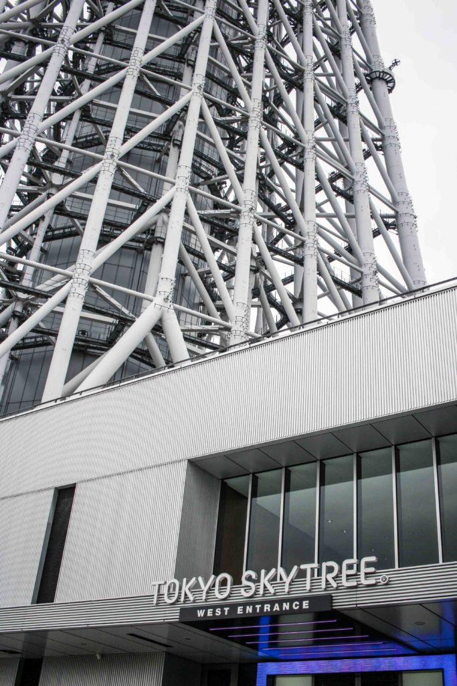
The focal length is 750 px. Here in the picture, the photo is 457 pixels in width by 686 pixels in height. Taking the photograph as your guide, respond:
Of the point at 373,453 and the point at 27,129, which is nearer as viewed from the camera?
the point at 373,453

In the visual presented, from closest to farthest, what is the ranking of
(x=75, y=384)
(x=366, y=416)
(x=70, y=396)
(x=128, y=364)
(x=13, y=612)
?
(x=366, y=416) < (x=13, y=612) < (x=70, y=396) < (x=75, y=384) < (x=128, y=364)

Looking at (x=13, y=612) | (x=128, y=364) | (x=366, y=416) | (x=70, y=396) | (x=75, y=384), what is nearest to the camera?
(x=366, y=416)

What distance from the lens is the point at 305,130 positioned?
177 feet

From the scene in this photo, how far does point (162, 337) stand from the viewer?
52.7m

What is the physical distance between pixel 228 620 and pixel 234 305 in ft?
72.2

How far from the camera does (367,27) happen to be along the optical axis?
2608 inches

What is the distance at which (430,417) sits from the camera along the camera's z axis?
20.9 meters

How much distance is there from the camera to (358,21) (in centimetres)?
6831

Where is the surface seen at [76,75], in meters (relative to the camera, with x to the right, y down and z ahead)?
(-10.63, -18.71, 52.78)

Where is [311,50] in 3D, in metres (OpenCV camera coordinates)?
(6.35, -22.34, 57.69)

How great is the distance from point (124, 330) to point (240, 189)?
1184cm

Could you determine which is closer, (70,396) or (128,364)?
(70,396)

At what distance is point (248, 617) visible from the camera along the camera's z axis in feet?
66.2

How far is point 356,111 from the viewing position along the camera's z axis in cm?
5822

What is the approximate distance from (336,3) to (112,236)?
104 ft

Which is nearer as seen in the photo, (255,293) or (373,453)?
(373,453)

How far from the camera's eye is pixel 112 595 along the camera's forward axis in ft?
79.1

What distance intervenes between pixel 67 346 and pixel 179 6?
3710 cm

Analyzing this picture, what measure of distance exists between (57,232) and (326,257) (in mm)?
20040

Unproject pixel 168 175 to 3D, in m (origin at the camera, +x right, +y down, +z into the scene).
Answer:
(-4.22, -11.88, 53.47)

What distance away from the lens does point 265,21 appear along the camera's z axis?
2119 inches

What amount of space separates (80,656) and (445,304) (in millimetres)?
17557
